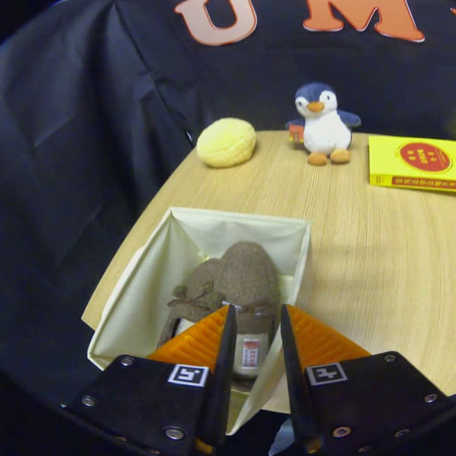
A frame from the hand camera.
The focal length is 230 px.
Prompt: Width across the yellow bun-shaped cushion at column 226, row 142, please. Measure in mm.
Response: 163

